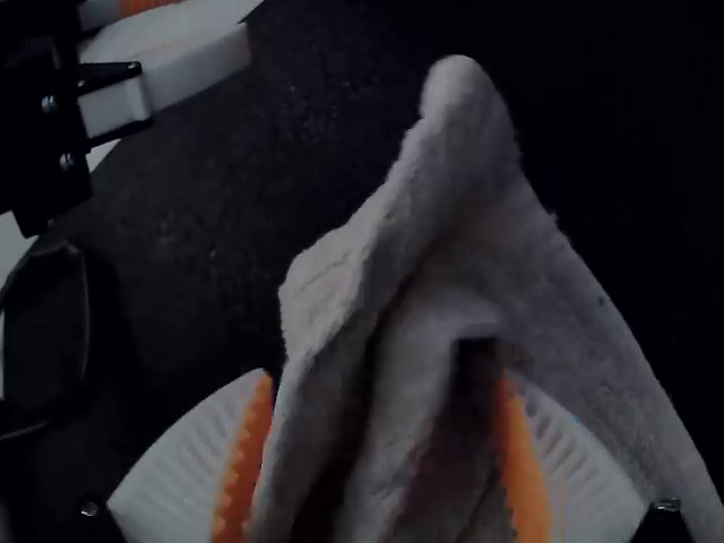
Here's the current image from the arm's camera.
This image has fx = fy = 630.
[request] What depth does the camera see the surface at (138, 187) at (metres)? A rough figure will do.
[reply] Approximately 0.36 metres.
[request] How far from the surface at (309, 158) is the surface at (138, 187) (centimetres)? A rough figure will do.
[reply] I get 15 centimetres.
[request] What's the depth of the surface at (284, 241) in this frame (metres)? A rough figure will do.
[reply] The camera is 0.26 metres from the surface at (284, 241).
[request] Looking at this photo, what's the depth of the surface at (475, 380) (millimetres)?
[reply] Somewhere near 137 millimetres.
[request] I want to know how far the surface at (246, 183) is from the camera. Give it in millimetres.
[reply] Close to 296 millimetres.
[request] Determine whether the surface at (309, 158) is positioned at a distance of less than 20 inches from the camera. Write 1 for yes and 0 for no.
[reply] 1
